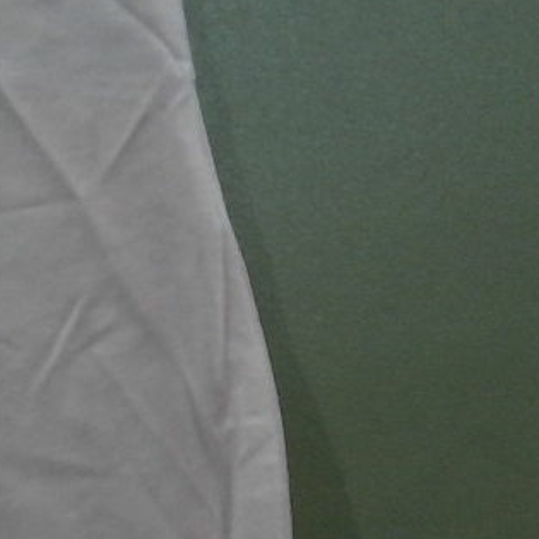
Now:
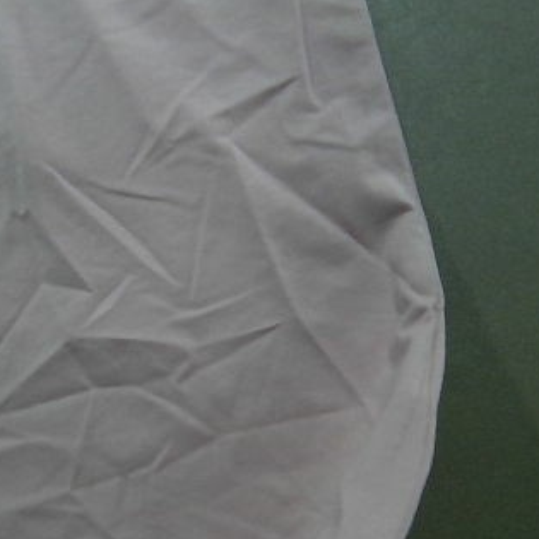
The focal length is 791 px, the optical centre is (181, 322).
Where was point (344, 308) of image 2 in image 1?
[58, 63]
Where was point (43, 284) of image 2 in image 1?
out of view
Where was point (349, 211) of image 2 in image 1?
out of view
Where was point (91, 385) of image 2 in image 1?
out of view
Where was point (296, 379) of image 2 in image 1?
out of view
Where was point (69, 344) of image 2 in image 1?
out of view
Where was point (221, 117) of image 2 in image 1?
out of view
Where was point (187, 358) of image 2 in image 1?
out of view
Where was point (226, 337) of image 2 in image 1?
out of view
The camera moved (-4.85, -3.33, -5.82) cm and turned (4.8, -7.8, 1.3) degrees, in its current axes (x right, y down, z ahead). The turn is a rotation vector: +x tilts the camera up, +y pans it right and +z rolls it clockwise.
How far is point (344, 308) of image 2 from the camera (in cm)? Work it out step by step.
In image 1: (58, 63)
Lens distortion: small
Without the rotation = (58, 63) rotated by (-4.8, 7.8, -1.3) degrees = (163, 139)
Disparity in x = 163 − 344 = -181 px
Pixels from centre = 163 − 181 = -18 px
Depth = (focal length × move right − pixels from centre × move ahead) ÷ disparity = (791 × (-4.85) − (-18) × (-5.82)) ÷ (-181) = (-3836.35 − 104.76) ÷ (-181) = -3941.11 ÷ (-181) = 21.8 cm
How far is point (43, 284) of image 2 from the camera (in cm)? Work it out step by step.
In image 1: out of view, so can't triangulate
Depth by eye ≈ 22.4 cm
